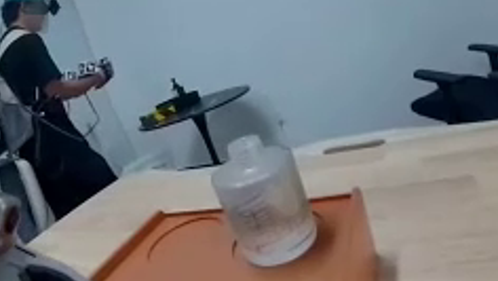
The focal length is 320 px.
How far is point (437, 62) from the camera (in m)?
1.823
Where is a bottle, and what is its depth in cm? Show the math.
Pixel: (262, 195)
Endpoints: (225, 213), (303, 187)
Span in pixels = sqrt((303 - 225)**2 + (213 - 187)**2) = 82 px
Actual span ~ 6.1 cm
Depth = focal length * actual span / span in pixels = 320 * 6.1 / 82 = 23.8 cm
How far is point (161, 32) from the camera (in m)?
2.256
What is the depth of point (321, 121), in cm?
220.1
